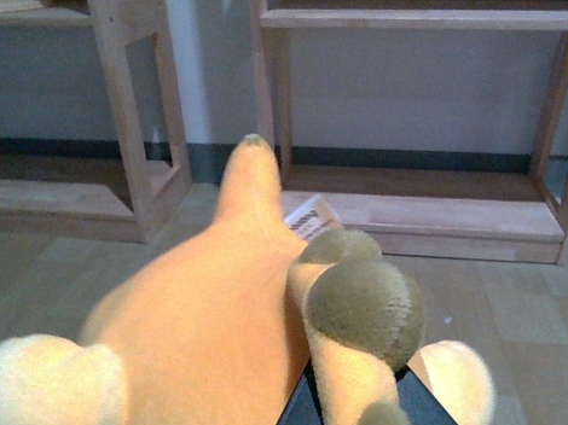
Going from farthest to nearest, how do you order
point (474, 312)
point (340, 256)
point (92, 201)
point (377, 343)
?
point (92, 201), point (474, 312), point (340, 256), point (377, 343)

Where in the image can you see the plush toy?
(189, 353)

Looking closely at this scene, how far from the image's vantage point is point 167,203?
1.214 meters

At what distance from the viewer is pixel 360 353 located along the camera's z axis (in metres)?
0.075

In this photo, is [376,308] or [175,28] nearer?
[376,308]

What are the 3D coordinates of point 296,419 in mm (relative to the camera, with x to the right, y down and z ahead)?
(2, 31, 70)

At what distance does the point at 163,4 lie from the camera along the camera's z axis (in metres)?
1.148

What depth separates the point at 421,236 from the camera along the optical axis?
1.025m

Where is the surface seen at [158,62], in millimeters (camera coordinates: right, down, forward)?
(-304, -366, 1206)

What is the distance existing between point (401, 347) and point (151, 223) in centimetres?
110.6

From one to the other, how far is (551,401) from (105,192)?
1.051 meters

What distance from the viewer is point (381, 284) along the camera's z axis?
0.253 feet

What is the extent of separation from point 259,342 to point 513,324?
828 mm

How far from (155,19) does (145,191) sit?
390 mm

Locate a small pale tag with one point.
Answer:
(308, 219)

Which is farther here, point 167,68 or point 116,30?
point 167,68

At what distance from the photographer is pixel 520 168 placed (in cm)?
127.2

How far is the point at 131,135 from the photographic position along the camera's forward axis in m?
1.029

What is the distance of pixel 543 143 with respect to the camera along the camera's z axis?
3.868 feet
